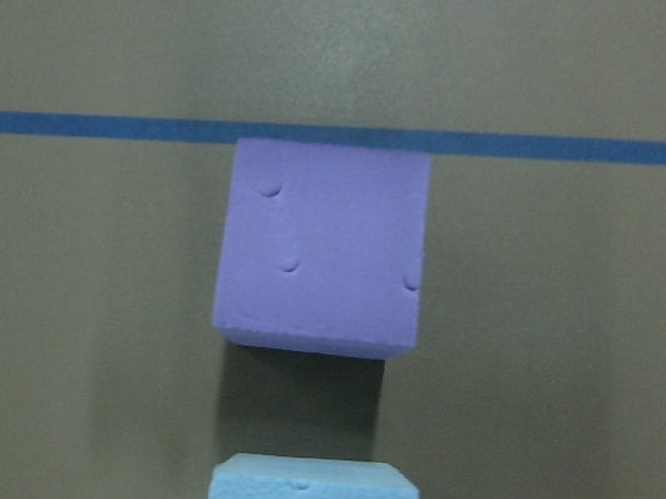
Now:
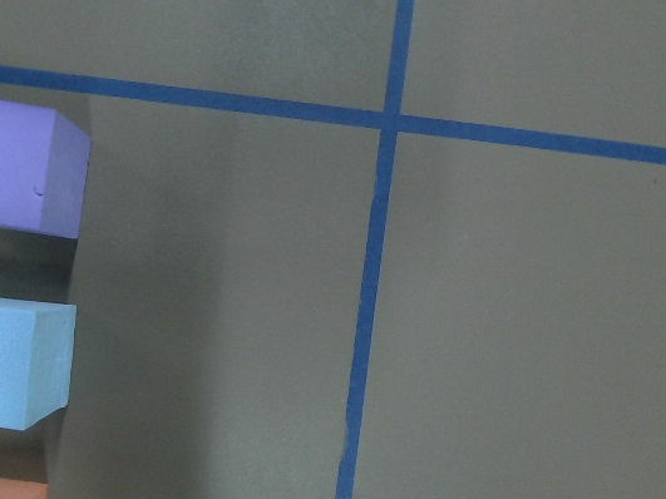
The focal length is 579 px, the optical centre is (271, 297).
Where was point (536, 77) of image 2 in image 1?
out of view
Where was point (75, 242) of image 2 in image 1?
[382, 366]
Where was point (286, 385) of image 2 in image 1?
out of view
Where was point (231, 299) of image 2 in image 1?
[632, 443]
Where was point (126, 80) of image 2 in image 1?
[437, 132]
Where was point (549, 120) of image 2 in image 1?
out of view
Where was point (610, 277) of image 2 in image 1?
out of view
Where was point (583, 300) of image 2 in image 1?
out of view
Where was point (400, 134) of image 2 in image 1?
out of view
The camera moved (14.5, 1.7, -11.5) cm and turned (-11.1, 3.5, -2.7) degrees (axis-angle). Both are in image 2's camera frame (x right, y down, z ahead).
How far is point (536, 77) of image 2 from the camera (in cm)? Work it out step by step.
Match in image 1: out of view, so can't triangulate
Depth by eye ~ 34.6 cm
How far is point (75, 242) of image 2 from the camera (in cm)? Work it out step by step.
Match in image 1: (382, 366)
Lens distortion: small
With the camera's turn undone = (382, 366) rotated by (11.1, -3.5, 2.7) degrees = (344, 258)
Shift in x = 344 - 75 = 269 px
Pixels from centre = 344 - 271 = 73 px
Depth = (focal length * move right - pixels from centre * move ahead) / shift = (579 * 14.5 - 73 * (-11.5)) / 269 = (8395.5 - (-839.5)) / 269 = 9235 / 269 = 34.3 cm
